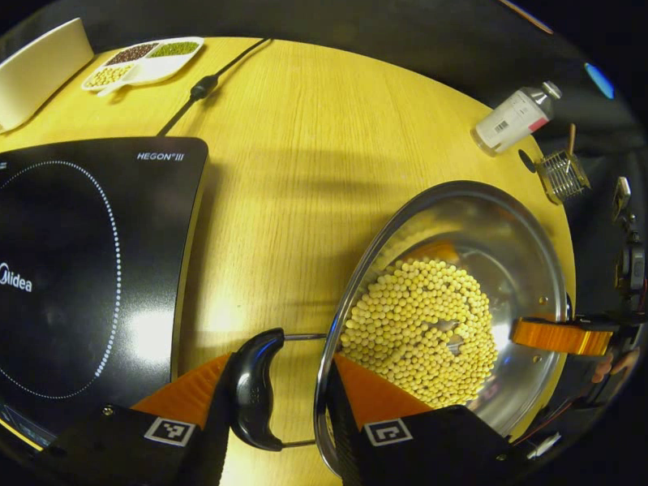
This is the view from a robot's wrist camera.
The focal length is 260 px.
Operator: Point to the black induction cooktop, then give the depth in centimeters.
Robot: (70, 278), 9.6 cm
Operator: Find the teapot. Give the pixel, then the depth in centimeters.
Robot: Can't see any teapot.
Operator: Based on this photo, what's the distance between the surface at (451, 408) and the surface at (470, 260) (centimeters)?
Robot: Roughly 18.1 cm.
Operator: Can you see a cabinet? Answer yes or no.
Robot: No.
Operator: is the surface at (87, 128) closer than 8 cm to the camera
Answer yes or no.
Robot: No.
